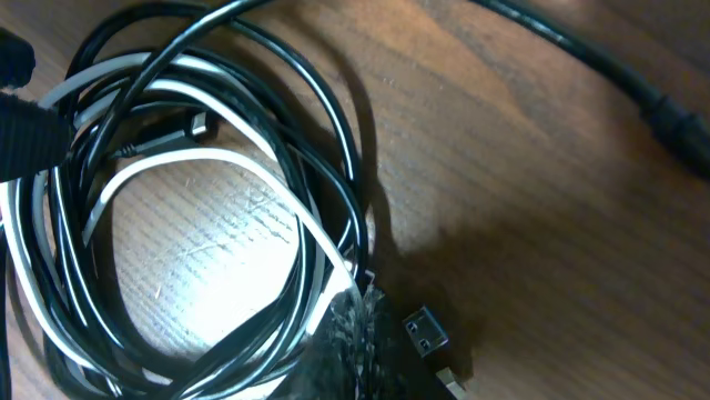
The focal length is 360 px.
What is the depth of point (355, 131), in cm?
10.9
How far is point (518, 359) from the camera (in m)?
0.102
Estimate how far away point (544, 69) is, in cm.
9.8
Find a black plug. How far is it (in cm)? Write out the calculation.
Position in the image: (175, 133)
Edge pixels: (159, 121), (165, 151)
Size in pixels = sqrt((165 - 159)**2 + (151 - 121)**2) = 31 px
Real size ~ 1.0 cm
Distance from the camera = focal length * real size / size in pixels = 360 * 1.0 / 31 = 11.6 cm
